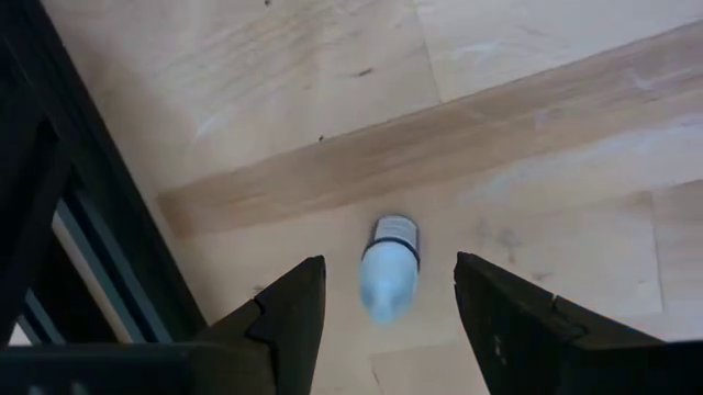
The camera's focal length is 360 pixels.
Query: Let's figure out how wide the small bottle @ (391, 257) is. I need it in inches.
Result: Maybe 0.7 in.
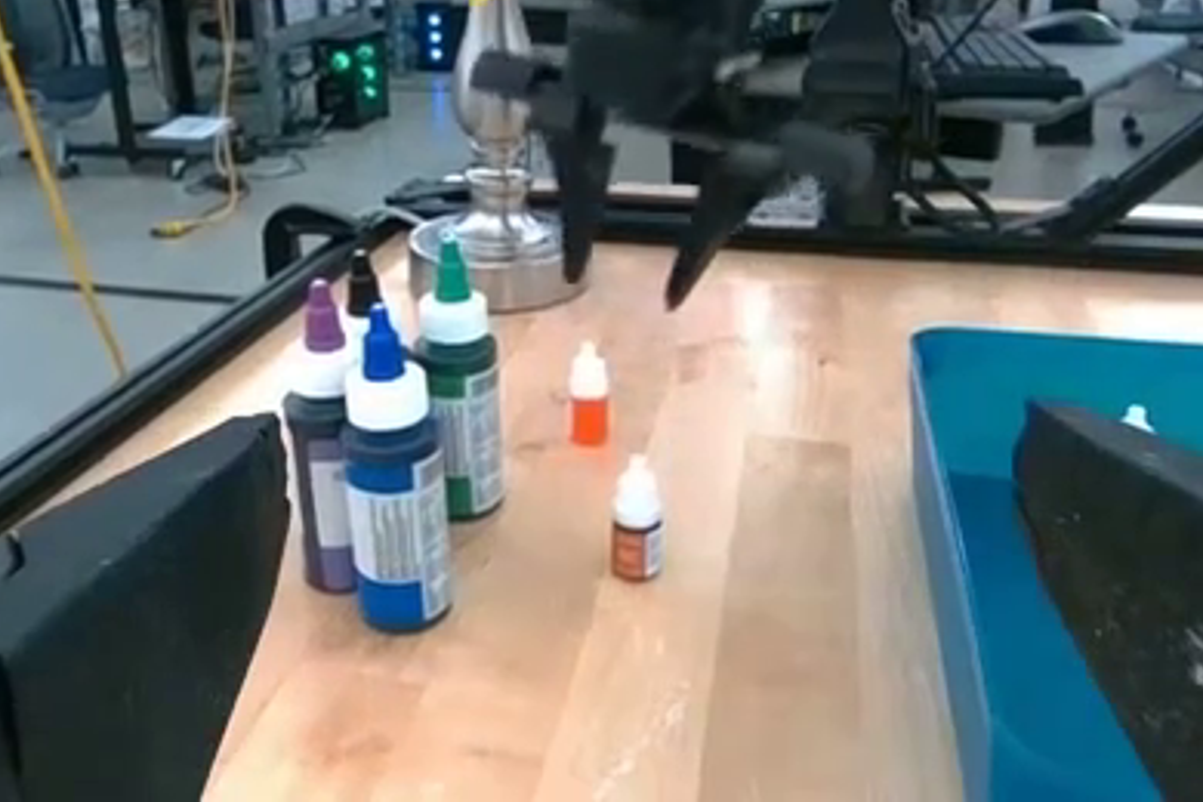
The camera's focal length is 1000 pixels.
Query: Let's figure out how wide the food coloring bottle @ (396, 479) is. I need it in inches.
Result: Maybe 1.3 in.
